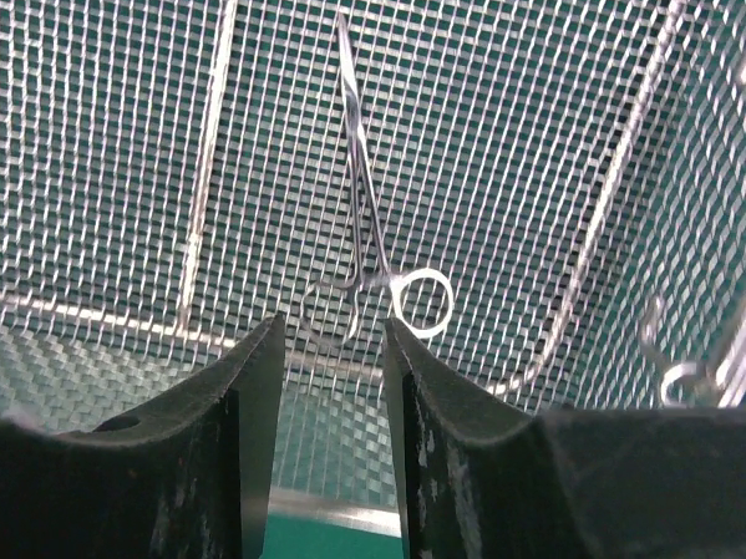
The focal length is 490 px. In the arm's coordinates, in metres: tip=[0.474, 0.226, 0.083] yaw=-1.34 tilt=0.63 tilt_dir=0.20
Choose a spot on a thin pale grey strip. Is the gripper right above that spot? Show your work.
Thin pale grey strip: pixel (379, 521)
Where the gripper would land: (335, 281)
Error right in the picture ≈ 0.013 m
Error up in the picture ≈ -0.062 m
Picture right, in the arm's axes = (cos(yaw), sin(yaw)) = (cos(-1.34), sin(-1.34)) = (0.229, -0.973)
Picture up, in the arm's axes = (-sin(yaw), cos(yaw)) = (0.973, 0.229)
Move = error right × picture right + error up × picture up = 0.013 × (0.229, -0.973) + (-0.062) × (0.973, 0.229) = (-0.057, -0.027) m
Goal = tip + move = (0.474, 0.226) + (-0.057, -0.027) = (0.417, 0.199) m
Length of the move = √((-0.057)² + (-0.027)²) = 0.063 m
Lined up (within 0.02 m)? 0.063 ≥ 0.02, so no
